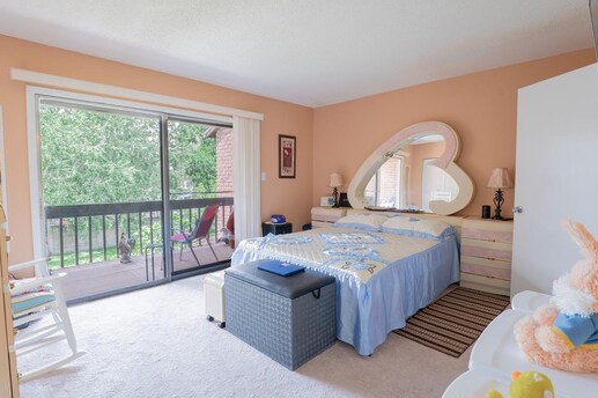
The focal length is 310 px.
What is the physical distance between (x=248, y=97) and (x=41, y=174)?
256 cm

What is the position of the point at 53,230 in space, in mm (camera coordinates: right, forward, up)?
(-3062, 3716, -394)

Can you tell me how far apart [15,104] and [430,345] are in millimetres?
3906

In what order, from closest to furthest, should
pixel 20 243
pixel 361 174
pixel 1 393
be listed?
pixel 1 393 < pixel 20 243 < pixel 361 174

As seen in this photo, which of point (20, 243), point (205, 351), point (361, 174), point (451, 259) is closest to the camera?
point (205, 351)

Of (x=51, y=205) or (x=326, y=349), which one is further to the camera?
(x=51, y=205)

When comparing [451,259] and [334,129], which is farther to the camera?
[334,129]

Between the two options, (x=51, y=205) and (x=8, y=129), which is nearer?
(x=8, y=129)

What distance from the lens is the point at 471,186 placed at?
11.7ft

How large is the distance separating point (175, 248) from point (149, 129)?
74.1 inches

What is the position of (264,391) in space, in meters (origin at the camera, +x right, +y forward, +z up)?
(-0.21, 1.82, -1.13)

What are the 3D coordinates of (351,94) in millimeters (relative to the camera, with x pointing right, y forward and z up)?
(749, 4451, 1530)

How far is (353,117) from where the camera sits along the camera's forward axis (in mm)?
4733

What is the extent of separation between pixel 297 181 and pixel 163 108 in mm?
2386

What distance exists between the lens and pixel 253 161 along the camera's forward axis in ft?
14.1

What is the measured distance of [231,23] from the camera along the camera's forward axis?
233 centimetres

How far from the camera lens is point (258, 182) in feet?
14.4

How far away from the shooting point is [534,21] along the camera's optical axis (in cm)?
240

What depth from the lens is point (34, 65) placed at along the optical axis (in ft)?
8.50

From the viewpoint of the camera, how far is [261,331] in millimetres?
2181

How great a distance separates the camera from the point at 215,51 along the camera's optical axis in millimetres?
2848

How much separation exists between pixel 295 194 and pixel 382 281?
2977 mm

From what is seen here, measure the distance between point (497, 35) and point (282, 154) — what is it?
299 cm
